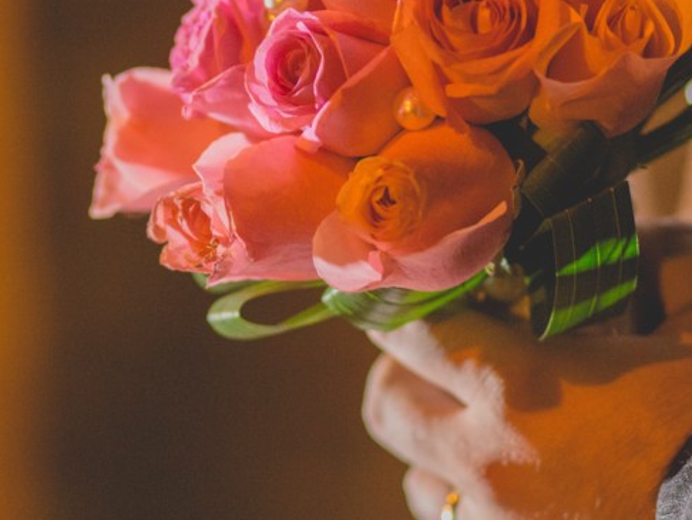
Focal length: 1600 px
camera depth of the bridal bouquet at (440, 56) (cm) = 40.3
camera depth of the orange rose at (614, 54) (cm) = 41.0
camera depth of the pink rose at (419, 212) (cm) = 39.5
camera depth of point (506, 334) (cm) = 46.9
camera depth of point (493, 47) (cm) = 40.6
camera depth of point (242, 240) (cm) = 40.2
